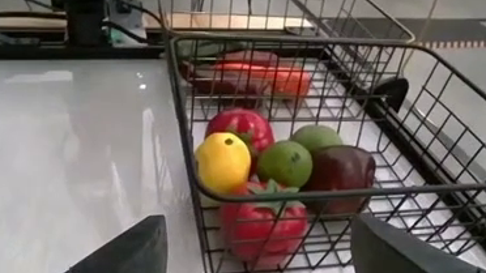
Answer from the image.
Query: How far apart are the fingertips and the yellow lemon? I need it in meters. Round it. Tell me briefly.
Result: Close to 0.25 m.
